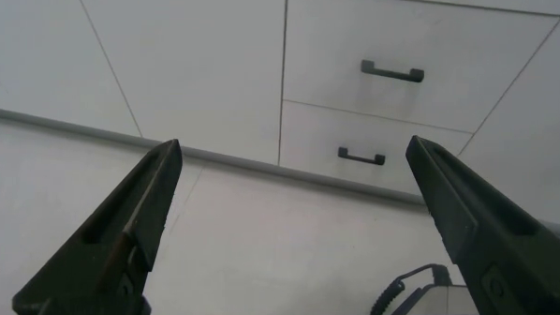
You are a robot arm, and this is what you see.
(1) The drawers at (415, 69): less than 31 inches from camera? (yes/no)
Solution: Yes
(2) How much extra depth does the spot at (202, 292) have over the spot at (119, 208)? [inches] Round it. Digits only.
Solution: 23
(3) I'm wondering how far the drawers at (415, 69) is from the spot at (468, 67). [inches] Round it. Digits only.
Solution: 3
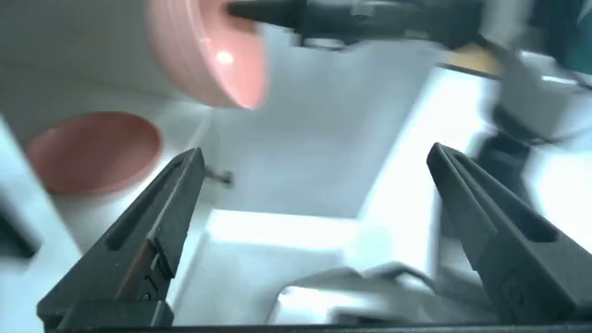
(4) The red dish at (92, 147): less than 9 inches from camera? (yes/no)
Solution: No
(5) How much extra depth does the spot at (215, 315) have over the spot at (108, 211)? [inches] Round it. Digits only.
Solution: 13
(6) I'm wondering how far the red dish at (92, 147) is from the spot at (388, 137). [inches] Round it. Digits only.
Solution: 20
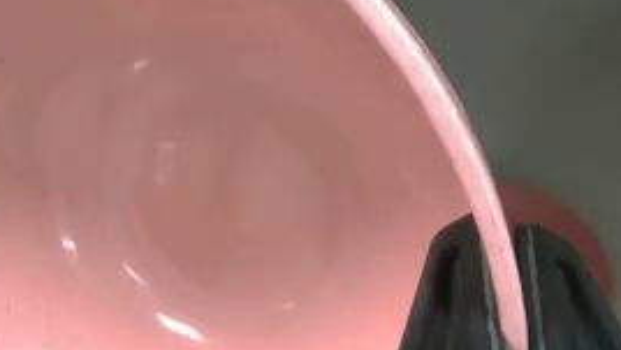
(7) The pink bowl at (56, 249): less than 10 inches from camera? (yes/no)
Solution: Yes
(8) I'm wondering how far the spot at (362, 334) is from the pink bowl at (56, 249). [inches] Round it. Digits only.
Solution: 3
